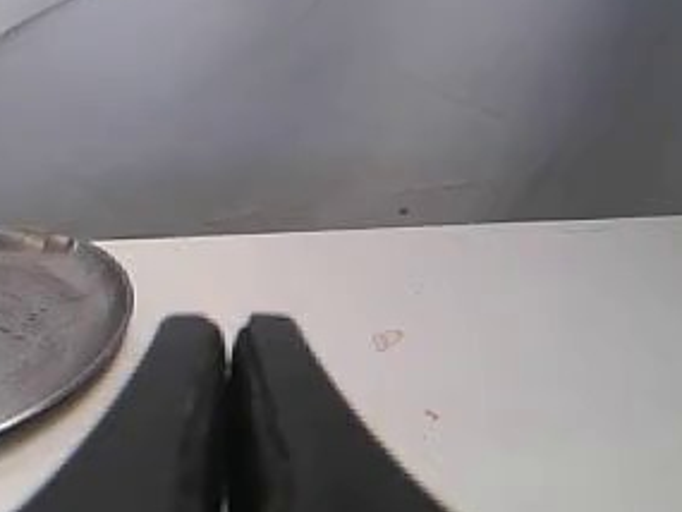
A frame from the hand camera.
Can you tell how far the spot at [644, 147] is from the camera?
105.3 centimetres
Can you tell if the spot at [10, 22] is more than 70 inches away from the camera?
No
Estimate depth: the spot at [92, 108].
98.8 centimetres
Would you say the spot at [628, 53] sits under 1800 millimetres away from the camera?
Yes
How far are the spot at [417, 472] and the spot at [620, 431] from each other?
9.7 centimetres
